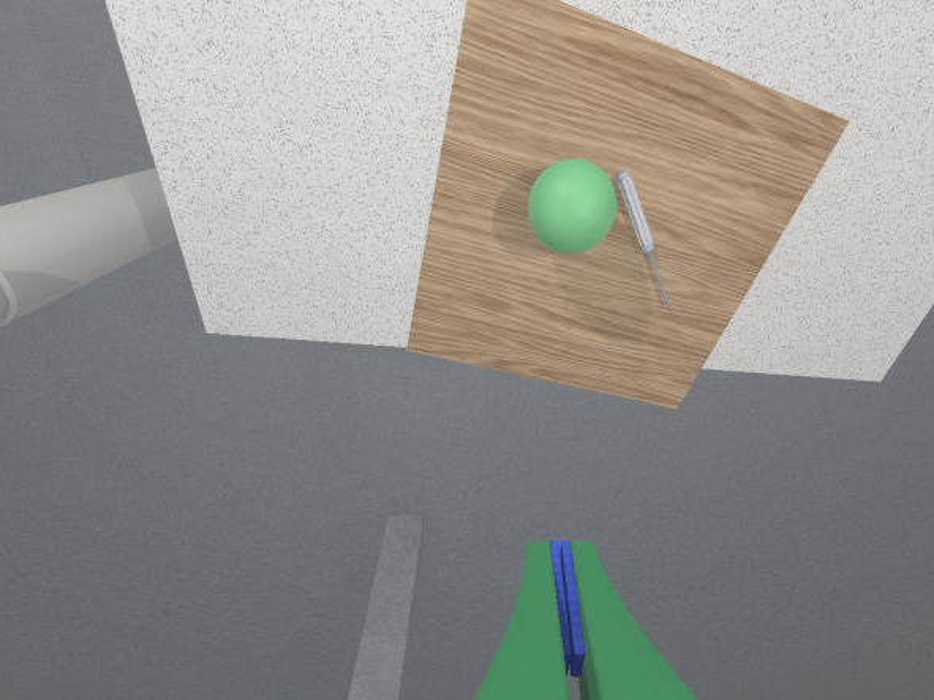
the screwdriver located at (639,220) lateral displacement from the gripper axis - right: 106 mm
the screwdriver located at (639,220) forward separation from the gripper tips along the tool axis - 349 mm
gap fingertips the ball located at (572,206) - 290 mm
approach-axis distance from the jaw tips to the surface at (239,120) - 347 mm
the surface at (734,108) distance from fingertips - 414 mm
